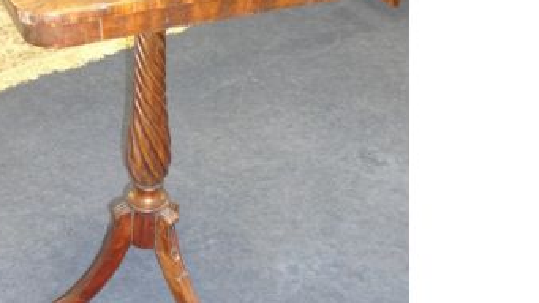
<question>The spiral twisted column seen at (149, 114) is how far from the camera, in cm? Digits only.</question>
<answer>169.0</answer>
